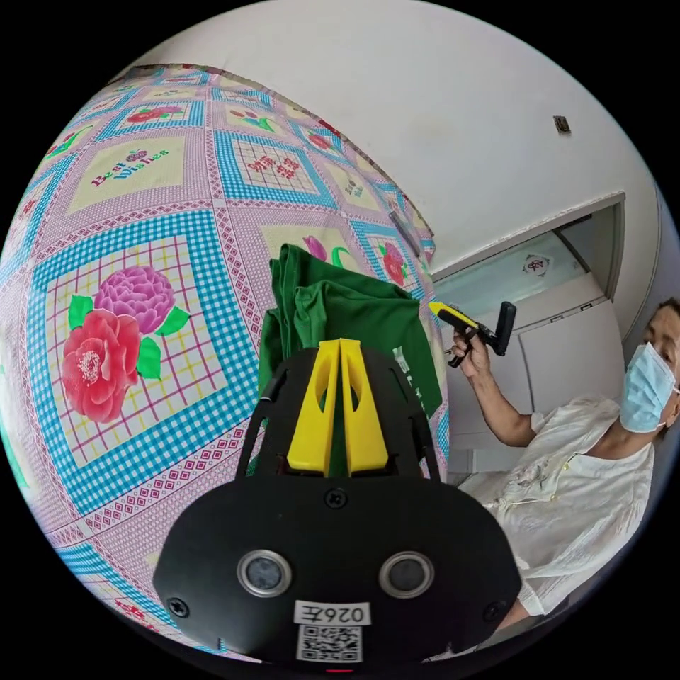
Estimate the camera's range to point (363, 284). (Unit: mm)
309 millimeters from the camera.

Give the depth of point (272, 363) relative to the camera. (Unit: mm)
It's roughly 193 millimeters from the lens.

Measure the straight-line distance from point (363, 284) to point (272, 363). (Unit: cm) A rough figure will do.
The distance is about 19 centimeters.

